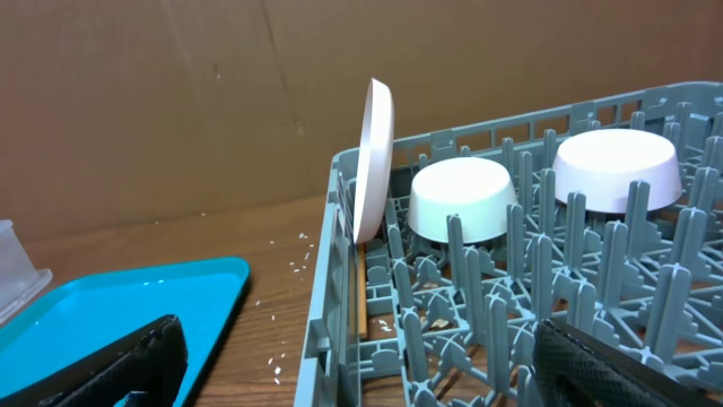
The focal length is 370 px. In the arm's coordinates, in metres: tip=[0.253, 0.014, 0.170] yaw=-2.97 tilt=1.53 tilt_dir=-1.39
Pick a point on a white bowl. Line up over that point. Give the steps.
White bowl: pixel (463, 187)
Spot straight below the gripper: below the picture
Gap right in the picture ≈ 0.085 m
Gap up in the picture ≈ 0.254 m
Picture right, in the arm's axes = (cos(yaw), sin(yaw)) = (cos(-2.97), sin(-2.97)) = (-0.985, -0.171)
Picture up, in the arm's axes = (-sin(yaw), cos(yaw)) = (0.171, -0.985)
Move = gap right × picture right + gap up × picture up = 0.085 × (-0.985, -0.171) + 0.254 × (0.171, -0.985) = (-0.040, -0.265) m
New position = tip + move = (0.253, 0.014) + (-0.040, -0.265) = (0.213, -0.251) m
Distance to move = √((-0.040)² + (-0.265)²) = 0.268 m
Already lined up (within 0.02 m)? 0.268 ≥ 0.02, so no
